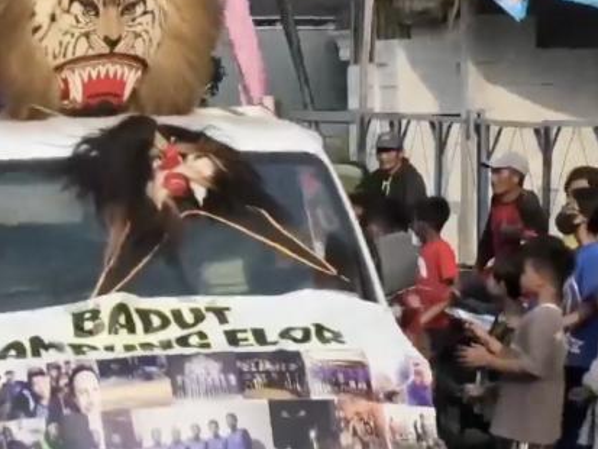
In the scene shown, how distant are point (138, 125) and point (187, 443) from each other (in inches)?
60.4

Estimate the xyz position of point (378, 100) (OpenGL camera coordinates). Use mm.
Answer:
(772, 1201, -18684)

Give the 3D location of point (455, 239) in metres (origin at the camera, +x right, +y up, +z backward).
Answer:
(1.29, -0.13, -15.93)

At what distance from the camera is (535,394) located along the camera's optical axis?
25.0 ft

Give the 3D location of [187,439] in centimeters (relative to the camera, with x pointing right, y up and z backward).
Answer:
(-31, -60, -535)

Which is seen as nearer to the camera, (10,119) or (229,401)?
(229,401)

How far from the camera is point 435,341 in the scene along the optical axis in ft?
32.2

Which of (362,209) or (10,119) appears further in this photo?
(362,209)

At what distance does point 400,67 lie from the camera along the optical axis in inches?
715

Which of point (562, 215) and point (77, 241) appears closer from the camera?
point (77, 241)

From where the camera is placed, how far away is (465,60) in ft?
56.4

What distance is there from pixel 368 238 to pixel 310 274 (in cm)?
139

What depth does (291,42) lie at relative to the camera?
2200 cm

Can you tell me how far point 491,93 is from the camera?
56.7 ft

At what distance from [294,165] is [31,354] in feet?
4.86

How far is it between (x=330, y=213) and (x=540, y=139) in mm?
8175

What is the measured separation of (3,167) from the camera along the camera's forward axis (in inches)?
258

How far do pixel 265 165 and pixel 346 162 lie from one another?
21.6 feet

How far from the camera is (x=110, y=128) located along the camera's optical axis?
659cm

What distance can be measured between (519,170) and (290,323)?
4.49m

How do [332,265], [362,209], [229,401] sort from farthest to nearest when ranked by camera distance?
[362,209], [332,265], [229,401]

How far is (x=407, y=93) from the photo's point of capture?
18130 mm

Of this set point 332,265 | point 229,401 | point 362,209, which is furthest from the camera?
point 362,209
